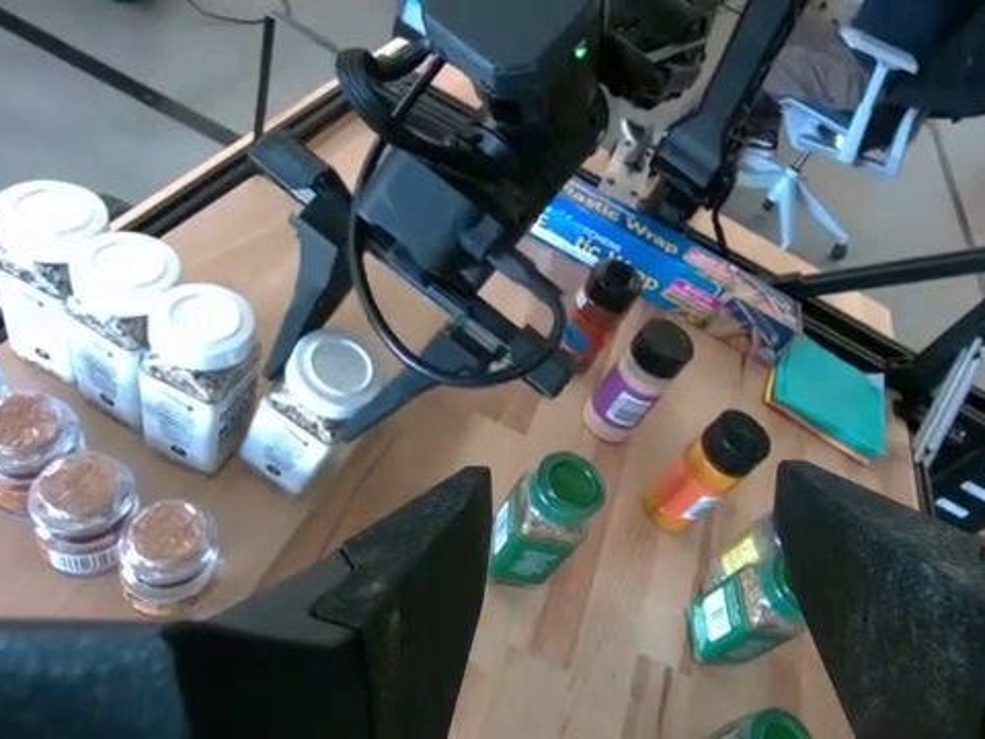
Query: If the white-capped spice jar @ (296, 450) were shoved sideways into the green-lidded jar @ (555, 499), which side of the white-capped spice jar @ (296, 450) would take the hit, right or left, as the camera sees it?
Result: right
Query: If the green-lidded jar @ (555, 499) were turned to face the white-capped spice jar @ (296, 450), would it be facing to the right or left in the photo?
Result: left
